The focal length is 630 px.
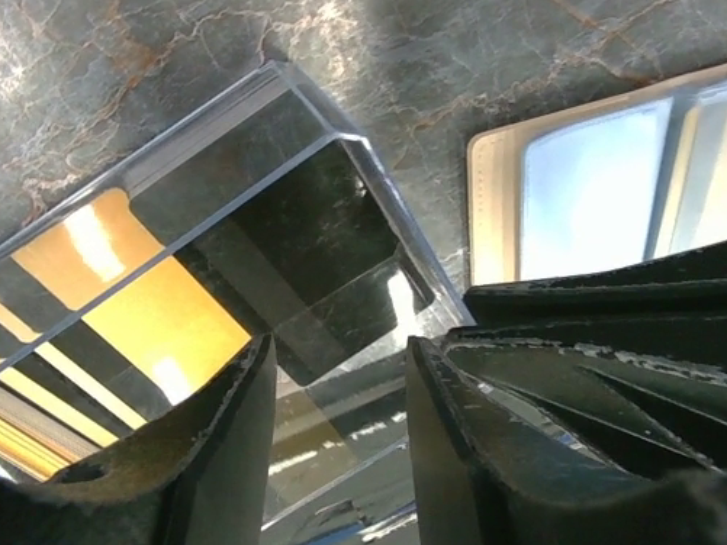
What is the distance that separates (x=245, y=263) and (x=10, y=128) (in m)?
0.073

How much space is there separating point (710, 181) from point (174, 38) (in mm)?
198

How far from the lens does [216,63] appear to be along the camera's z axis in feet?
0.555

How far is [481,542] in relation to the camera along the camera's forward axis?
0.067 meters

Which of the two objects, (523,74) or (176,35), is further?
(523,74)

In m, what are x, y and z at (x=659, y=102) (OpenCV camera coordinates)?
(0.099, -0.057, 0.213)

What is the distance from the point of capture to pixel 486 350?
0.529ft

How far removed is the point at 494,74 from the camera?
7.79 inches

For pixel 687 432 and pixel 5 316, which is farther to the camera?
pixel 5 316

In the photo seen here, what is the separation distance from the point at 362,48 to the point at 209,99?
4.6 cm

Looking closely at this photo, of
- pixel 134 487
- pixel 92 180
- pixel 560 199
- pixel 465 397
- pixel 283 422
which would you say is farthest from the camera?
pixel 283 422

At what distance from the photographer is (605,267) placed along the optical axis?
251 mm

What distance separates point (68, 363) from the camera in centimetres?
19.8

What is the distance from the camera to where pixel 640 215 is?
0.240 meters

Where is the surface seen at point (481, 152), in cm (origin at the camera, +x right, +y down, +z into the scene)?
(3.8, -3.9, 20.4)

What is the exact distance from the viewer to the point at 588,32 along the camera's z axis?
0.201 m

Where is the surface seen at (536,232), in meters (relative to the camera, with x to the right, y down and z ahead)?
(0.062, -0.014, 0.227)

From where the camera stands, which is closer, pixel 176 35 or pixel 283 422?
pixel 176 35

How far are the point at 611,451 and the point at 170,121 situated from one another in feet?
0.486

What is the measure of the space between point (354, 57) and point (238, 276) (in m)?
0.074

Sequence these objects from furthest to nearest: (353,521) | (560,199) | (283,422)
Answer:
(353,521) > (283,422) > (560,199)

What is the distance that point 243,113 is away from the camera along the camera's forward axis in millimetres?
165

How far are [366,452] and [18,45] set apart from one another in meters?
0.202
